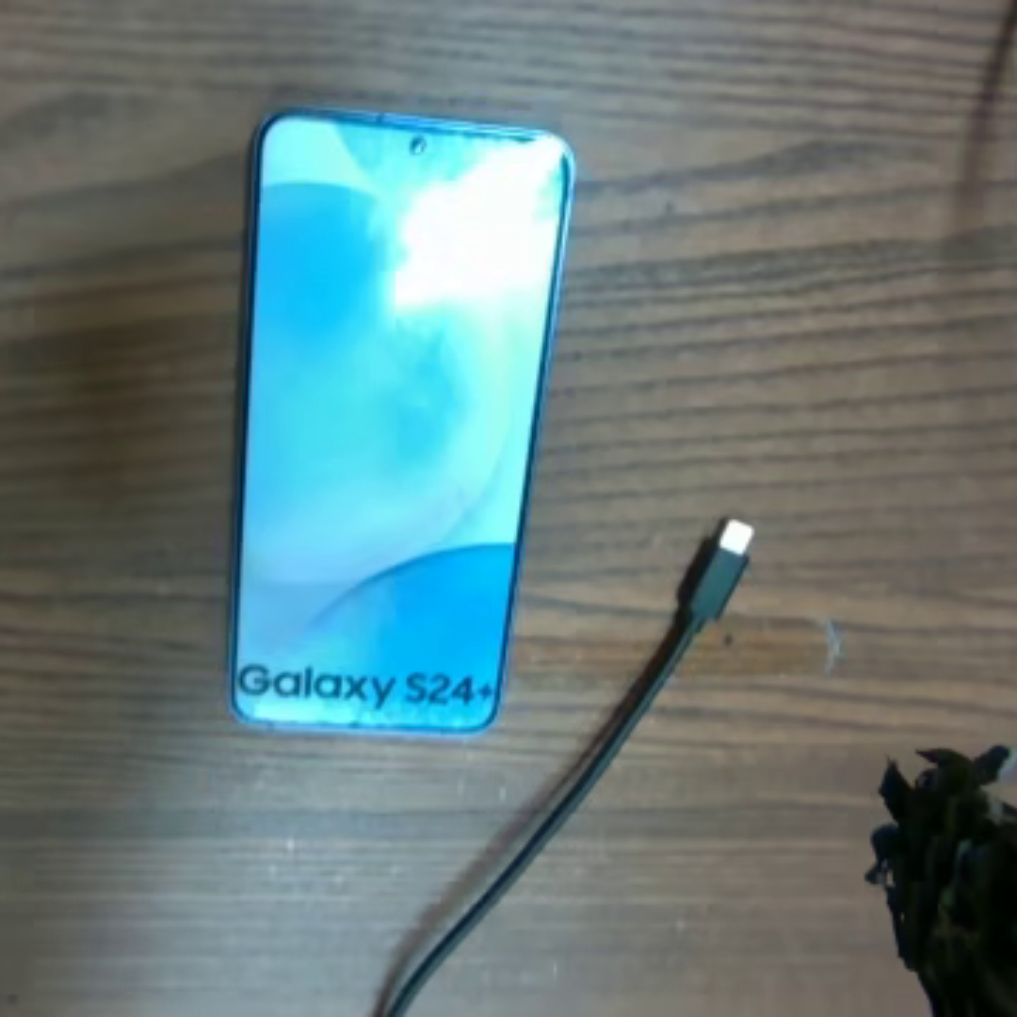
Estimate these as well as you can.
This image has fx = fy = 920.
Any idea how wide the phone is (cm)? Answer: About 7.4 cm
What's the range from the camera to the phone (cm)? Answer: About 21.7 cm
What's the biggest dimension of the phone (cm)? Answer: About 15.6 cm
